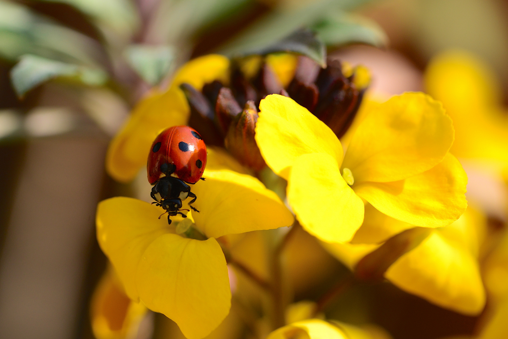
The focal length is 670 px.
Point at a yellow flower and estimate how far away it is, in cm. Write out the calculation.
Pixel: (367, 166)
Opposite edges: (261, 153), (466, 176)
Apparent span = √((466 - 261)² + (176 - 153)²) = 206 px
Physical span ≈ 1.6 cm
Depth = focal length · physical span / apparent span = 670 · 1.6 / 206 = 5.2 cm
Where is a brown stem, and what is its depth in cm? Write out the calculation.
Pixel: (278, 280)
Opposite edges: (274, 329), (295, 221)
Apparent span = √((295 - 274)² + (329 - 221)²) = 110 px
Physical span ≈ 1.0 cm
Depth = focal length · physical span / apparent span = 670 · 1.0 / 110 = 6.1 cm
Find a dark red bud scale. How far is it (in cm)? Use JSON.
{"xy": [245, 138], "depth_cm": 5.5}
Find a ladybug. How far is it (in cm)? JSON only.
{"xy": [175, 167], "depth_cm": 5.3}
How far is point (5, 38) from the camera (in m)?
0.075
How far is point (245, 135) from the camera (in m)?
0.055
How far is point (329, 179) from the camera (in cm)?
4.9
